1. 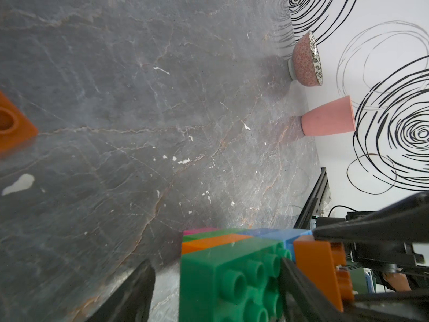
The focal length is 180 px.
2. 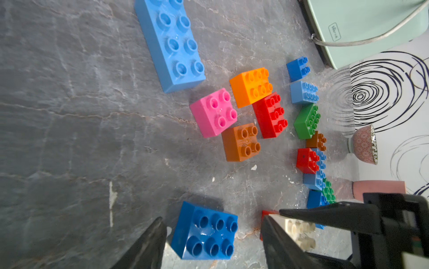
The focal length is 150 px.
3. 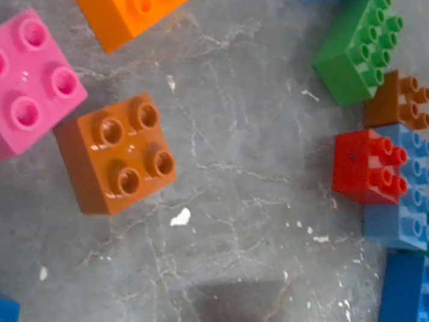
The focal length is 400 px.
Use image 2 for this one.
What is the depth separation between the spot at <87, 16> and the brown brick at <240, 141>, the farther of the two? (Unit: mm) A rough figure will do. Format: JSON {"answer_mm": 49}
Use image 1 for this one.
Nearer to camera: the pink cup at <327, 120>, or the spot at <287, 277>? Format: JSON {"answer": "spot at <287, 277>"}
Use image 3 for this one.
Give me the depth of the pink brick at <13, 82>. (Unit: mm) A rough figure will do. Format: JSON {"answer_mm": 106}
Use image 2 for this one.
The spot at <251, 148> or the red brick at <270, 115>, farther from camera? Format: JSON {"answer": "red brick at <270, 115>"}
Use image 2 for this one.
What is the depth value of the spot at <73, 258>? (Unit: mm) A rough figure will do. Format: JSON {"answer_mm": 81}
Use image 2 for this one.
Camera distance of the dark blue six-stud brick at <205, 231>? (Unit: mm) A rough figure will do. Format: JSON {"answer_mm": 110}
